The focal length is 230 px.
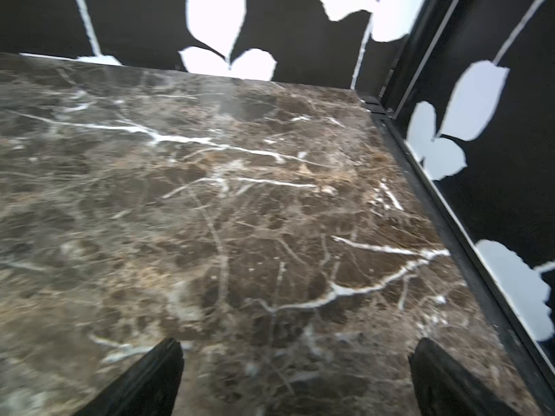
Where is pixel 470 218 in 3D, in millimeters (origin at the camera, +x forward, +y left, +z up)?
(284, -249, -13)

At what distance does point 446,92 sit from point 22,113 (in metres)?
0.513

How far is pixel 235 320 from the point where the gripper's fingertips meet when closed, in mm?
81

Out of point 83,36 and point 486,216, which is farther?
point 83,36

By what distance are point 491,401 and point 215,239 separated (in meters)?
0.179

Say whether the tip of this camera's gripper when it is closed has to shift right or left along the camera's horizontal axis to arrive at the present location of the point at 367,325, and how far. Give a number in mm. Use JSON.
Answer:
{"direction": "right", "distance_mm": 61}

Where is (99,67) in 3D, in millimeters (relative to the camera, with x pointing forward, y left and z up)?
(330, 234, 173)

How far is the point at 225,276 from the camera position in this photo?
181 millimetres

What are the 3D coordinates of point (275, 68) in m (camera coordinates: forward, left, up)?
(0.371, 0.001, 0.204)

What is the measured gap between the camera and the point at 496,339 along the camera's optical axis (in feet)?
0.570

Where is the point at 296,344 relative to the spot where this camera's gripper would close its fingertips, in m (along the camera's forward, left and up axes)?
(0.064, -0.006, -0.035)

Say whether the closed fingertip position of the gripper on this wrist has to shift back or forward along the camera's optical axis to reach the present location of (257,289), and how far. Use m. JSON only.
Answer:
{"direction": "forward", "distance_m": 0.083}

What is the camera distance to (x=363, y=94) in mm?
403

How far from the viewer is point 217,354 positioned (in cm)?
15.0

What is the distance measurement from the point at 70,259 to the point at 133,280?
47mm

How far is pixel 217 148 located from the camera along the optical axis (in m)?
0.265

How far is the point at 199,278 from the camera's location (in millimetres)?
178

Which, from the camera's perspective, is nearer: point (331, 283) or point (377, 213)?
point (331, 283)

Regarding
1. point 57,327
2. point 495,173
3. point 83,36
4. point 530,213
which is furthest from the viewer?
point 83,36

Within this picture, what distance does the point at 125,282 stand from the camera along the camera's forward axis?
17.0 centimetres

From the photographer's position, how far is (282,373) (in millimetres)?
147

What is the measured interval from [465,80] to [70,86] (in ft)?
1.625

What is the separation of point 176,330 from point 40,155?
0.668 ft

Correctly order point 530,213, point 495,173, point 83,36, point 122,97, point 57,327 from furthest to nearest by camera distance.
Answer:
1. point 83,36
2. point 122,97
3. point 495,173
4. point 530,213
5. point 57,327

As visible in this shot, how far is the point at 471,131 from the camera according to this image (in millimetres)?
289

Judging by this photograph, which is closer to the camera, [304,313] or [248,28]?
[304,313]

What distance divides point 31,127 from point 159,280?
212 millimetres
